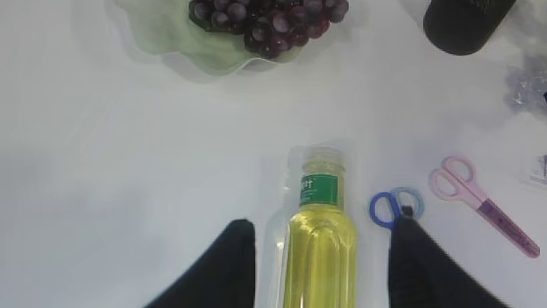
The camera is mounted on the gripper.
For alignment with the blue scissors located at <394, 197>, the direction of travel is right.
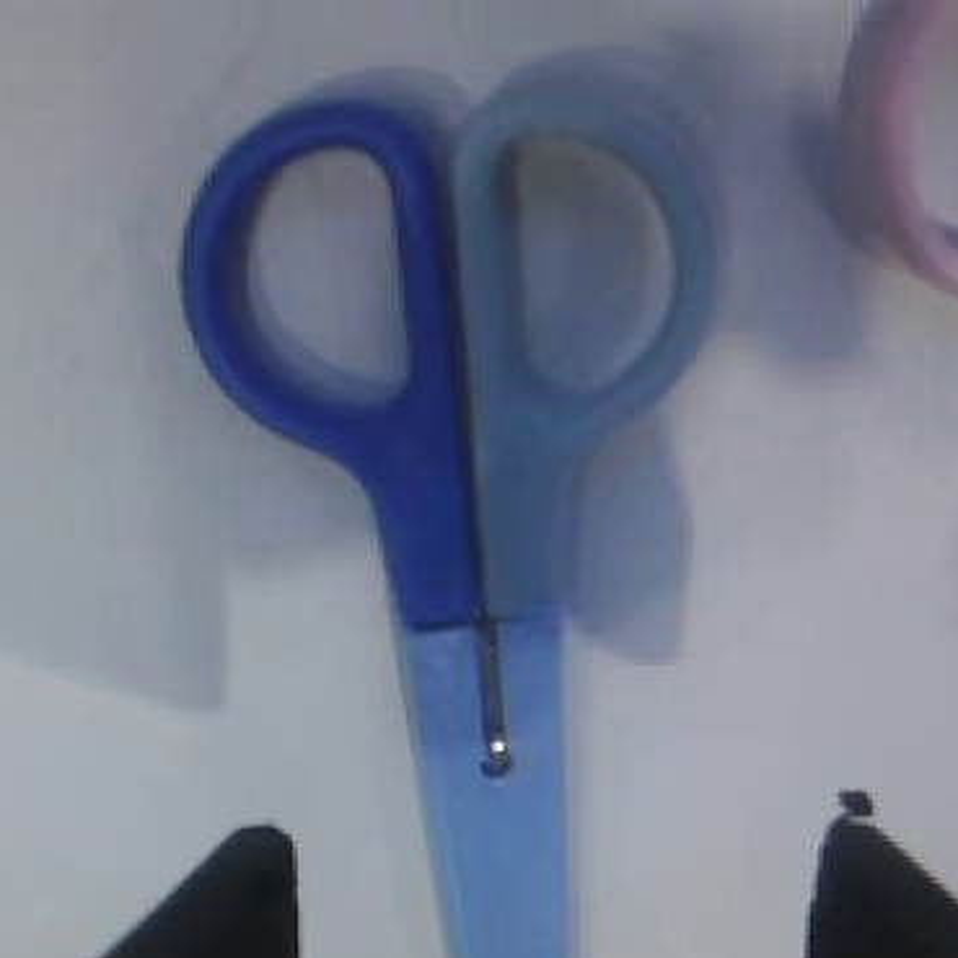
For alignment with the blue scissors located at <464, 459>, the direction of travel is left.
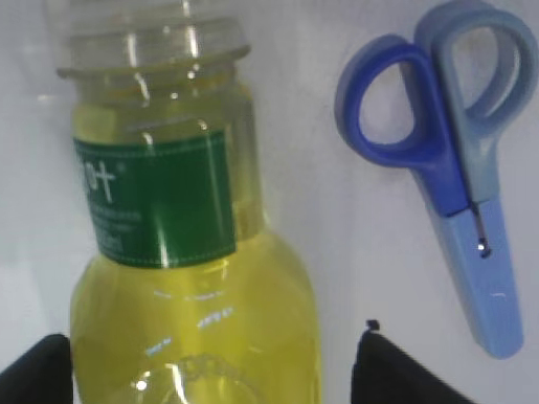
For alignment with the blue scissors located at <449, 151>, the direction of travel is right.
